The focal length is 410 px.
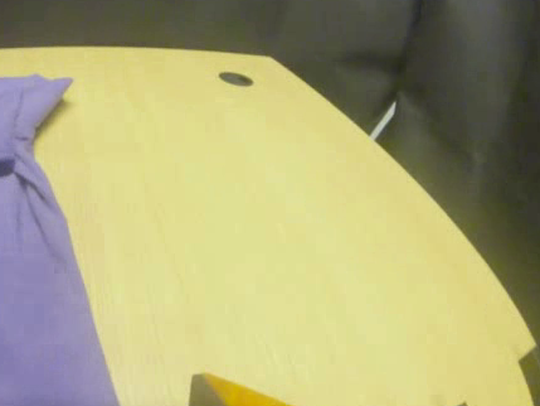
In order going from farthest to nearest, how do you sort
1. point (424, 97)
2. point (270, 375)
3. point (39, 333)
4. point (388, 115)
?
point (388, 115), point (424, 97), point (270, 375), point (39, 333)

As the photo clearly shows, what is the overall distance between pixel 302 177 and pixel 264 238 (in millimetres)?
118

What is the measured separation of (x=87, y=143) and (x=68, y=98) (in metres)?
0.115

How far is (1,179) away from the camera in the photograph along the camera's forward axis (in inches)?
10.72

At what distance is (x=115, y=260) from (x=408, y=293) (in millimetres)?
250

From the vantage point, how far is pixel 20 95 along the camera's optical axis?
0.354 metres

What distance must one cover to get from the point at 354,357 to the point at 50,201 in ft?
0.849

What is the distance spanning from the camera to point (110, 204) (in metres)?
0.304

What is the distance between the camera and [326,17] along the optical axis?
706 mm

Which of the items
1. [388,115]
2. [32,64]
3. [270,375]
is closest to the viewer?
[270,375]

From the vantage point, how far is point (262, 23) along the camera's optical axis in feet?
2.329

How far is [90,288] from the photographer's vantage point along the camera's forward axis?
0.779 feet

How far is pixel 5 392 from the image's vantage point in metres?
0.157

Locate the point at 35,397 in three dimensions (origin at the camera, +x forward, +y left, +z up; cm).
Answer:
(16.4, 11.1, -12.0)

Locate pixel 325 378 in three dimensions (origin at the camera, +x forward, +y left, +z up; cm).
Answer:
(24.8, -4.8, -12.6)

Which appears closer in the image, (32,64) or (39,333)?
(39,333)

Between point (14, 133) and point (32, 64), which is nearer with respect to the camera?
point (14, 133)

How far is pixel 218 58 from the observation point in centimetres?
66.9

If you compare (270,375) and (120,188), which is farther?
(120,188)

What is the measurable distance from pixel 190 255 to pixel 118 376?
0.117 m

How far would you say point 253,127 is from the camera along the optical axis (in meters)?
0.481

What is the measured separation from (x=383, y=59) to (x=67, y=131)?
0.628m

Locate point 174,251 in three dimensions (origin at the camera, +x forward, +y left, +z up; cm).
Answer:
(28.9, 6.9, -4.0)
